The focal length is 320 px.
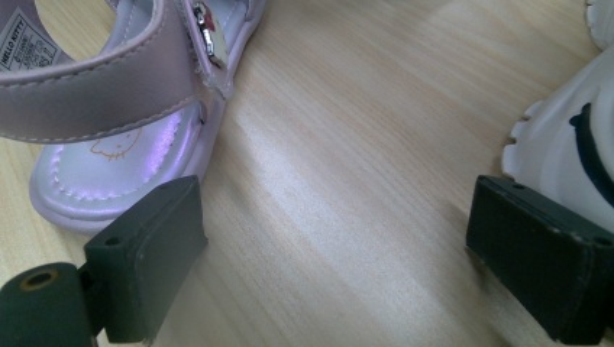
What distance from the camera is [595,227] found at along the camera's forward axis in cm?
6.0

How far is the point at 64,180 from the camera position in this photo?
0.10 meters

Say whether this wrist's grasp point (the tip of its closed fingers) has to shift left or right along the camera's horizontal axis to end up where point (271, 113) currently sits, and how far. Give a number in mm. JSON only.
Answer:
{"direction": "left", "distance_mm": 23}

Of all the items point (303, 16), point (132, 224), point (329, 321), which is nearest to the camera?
point (132, 224)

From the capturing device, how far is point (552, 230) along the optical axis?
6.1cm

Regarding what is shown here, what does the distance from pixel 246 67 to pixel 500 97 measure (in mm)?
106

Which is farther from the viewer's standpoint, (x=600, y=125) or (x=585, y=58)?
(x=585, y=58)

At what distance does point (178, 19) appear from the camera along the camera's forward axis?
75 millimetres

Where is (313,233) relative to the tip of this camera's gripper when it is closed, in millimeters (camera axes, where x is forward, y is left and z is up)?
(-12, 7, -13)

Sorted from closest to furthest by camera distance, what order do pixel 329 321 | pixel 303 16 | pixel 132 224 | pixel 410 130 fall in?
pixel 132 224, pixel 329 321, pixel 410 130, pixel 303 16

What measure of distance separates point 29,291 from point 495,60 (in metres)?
0.17

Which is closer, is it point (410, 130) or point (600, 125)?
point (600, 125)

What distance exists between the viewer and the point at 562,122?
3.53 inches

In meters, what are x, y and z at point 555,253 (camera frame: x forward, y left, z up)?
(0.061, -0.048, -0.016)

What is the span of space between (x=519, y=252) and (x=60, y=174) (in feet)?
0.42

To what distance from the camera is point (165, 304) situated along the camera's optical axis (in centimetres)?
6.9

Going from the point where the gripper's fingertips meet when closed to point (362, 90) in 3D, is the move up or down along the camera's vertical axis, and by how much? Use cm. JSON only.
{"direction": "up", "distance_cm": 4.1}

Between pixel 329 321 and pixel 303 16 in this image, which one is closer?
pixel 329 321

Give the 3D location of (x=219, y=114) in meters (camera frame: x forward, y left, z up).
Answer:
(0.116, 0.032, 0.021)

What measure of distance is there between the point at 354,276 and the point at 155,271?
2.16 inches

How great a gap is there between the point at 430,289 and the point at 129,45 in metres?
0.10

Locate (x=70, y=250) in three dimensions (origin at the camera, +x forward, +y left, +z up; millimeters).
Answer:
(96, 72, -24)

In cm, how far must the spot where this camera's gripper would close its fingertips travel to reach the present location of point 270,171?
2.3

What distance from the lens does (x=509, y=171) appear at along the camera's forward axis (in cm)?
10.3

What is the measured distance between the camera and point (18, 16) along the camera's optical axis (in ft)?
0.33

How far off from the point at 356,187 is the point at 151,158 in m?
0.07

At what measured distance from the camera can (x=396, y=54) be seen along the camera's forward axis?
139mm
